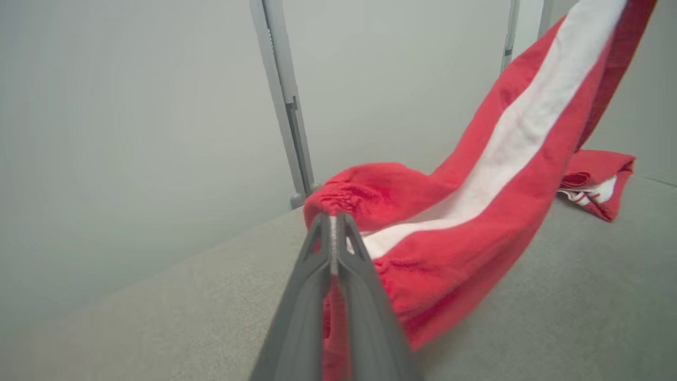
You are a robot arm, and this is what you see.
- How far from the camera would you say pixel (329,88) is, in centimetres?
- Around 70.0 cm.
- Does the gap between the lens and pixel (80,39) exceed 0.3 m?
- Yes
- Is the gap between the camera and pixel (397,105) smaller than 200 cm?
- Yes
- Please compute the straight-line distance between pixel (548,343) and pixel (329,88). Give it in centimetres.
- Somewhere around 67.9 cm.
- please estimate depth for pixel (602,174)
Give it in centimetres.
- Maybe 36.0 cm.
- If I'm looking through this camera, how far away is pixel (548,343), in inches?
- It's about 8.5 in away.
